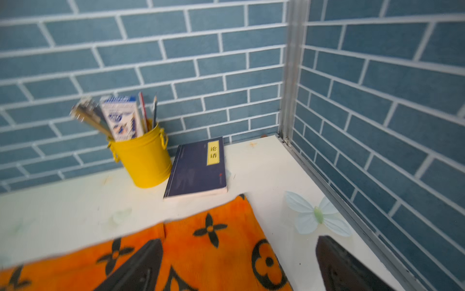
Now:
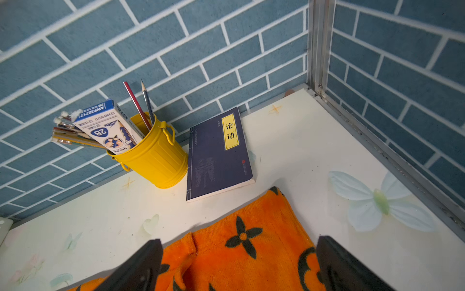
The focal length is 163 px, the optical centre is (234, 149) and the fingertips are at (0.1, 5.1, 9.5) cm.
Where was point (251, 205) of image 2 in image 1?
[221, 206]
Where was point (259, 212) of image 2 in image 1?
[227, 212]
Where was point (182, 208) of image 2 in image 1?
[156, 205]
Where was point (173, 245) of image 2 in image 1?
[143, 231]
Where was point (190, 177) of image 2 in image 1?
[171, 181]
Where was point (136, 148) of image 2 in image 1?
[135, 140]
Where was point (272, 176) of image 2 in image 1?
[242, 189]
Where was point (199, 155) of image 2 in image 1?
[183, 166]
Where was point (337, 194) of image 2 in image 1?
[288, 207]
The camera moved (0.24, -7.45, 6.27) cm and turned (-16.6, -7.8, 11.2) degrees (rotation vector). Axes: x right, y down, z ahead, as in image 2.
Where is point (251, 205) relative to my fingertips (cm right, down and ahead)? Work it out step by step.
Same point in image 1: (221, 206)
Lens distortion: small
Corrected for the turn = (221, 206) rotated by (16.6, 7.8, -11.2) degrees = (250, 156)
Shift in y = 156 - 205 = -49 px
Pixels from centre = 156 - 149 = 7 px
Depth = (focal length * move down - pixels from centre * move ahead) / shift = (163 * (-7.45) - 7 * 6.27) / (-49) = (-1214.35 - 43.89) / (-49) = -1258.24 / (-49) = 25.7 cm
Right of the camera ≈ 2.8 cm
Down from the camera ≈ 8.1 cm
From the fingertips = (right, down, depth) - fingertips = (2.8, 8.1, 25.7) - (0.1, 5.1, 9.5) = (2.7, 3.0, 16.2) cm
Would the fingertips close on that exact spot? no
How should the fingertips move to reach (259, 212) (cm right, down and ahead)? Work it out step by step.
Same point in image 1: (227, 212)
Lens distortion: small
Corrected for the turn = (227, 212) rotated by (16.6, 7.8, -11.2) degrees = (256, 160)
Shift in y = 160 - 212 = -52 px
Pixels from centre = 160 - 149 = 11 px
Depth = (focal length * move down - pixels from centre * move ahead) / shift = (163 * (-7.45) - 11 * 6.27) / (-52) = (-1214.35 - 68.97) / (-52) = -1283.32 / (-52) = 24.7 cm
Right of the camera ≈ 3.8 cm
Down from the camera ≈ 8.7 cm
From the fingertips = (right, down, depth) - fingertips = (3.8, 8.7, 24.7) - (0.1, 5.1, 9.5) = (3.7, 3.6, 15.2) cm
Would the fingertips close on that exact spot? no
